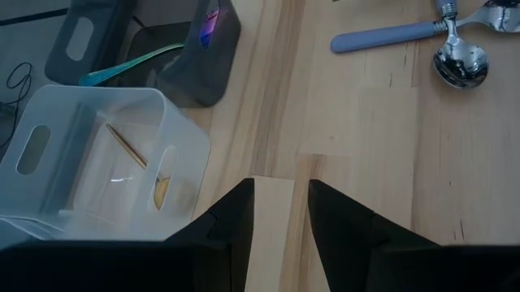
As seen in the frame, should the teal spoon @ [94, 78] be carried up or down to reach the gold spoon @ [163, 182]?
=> down
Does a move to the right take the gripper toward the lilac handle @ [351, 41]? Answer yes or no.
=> yes
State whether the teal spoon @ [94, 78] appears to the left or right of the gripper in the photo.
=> left
